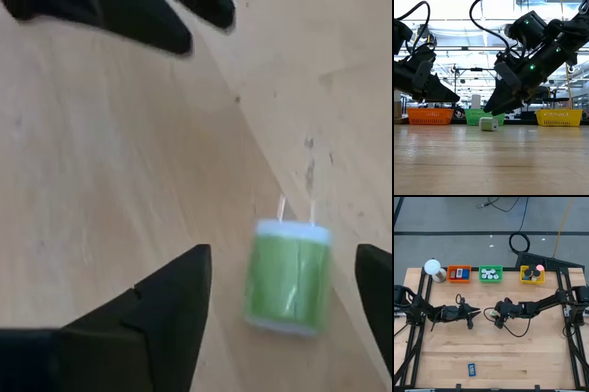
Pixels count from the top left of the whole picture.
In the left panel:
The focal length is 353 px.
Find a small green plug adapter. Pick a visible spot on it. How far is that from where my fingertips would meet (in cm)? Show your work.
Where the fingertips would meet: at (282, 257), depth ≈ 10.9 cm
Small green plug adapter: at (288, 275), depth ≈ 11.3 cm
Forward = object depth - fingertip depth = 11.3 - 10.9 = 0.4 cm
Right of the fingertips ≈ 0.2 cm
Down from the fingertips ≈ 0.7 cm
Distance = sqrt(forward^2 + right^2 + down^2) = sqrt(0.4^2 + 0.2^2 + 0.7^2) = 0.8 cm
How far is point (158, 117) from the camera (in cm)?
20.1
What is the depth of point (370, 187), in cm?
16.1
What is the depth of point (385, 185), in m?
0.160
